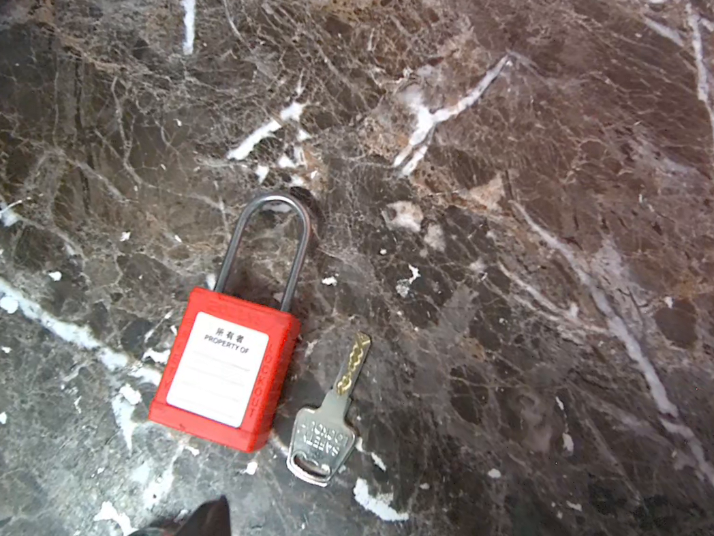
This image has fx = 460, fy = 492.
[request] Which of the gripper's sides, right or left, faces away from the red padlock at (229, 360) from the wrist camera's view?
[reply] right
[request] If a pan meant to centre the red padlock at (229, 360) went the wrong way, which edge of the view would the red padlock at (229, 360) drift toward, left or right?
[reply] left
